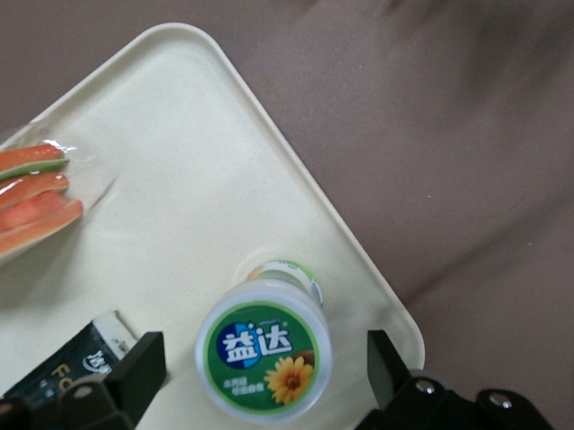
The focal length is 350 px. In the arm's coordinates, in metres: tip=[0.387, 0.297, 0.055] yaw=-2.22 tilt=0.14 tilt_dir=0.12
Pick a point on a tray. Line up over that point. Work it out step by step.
Tray: at (189, 179)
Going straight down, the gripper lands at: (269, 334)
Offset right in the image ≈ -0.059 m
Offset up in the image ≈ 0.074 m
Image right, in the arm's axes = (cos(yaw), sin(yaw)) = (cos(-2.22), sin(-2.22)) = (-0.605, -0.797)
Image up, in the arm's axes = (-sin(yaw), cos(yaw)) = (0.797, -0.605)
Move = offset right · image right + offset up · image up = -0.059 · (-0.605, -0.797) + 0.074 · (0.797, -0.605) = (0.095, 0.002) m
Target = tip + move = (0.387, 0.297) + (0.095, 0.002) = (0.482, 0.299) m
Length of the move = √(0.095² + 0.002²) = 0.095 m
Lined up before the move (within 0.02 m)? 0.095 ≥ 0.02, so no
